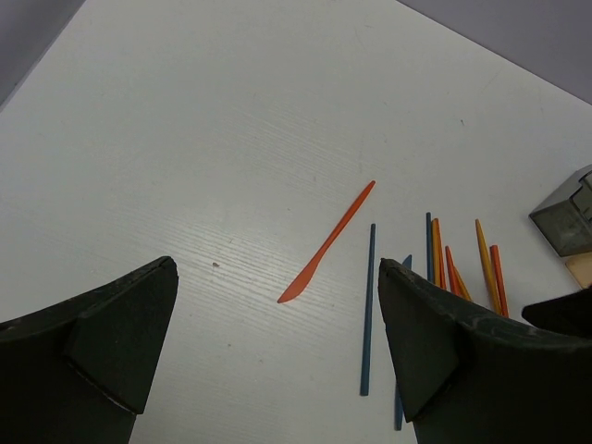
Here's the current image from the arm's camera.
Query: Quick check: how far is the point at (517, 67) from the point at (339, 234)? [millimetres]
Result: Just about 459 mm.
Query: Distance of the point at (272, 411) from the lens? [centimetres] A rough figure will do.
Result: It's roughly 34 cm from the lens.
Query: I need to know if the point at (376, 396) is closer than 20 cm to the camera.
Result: nope
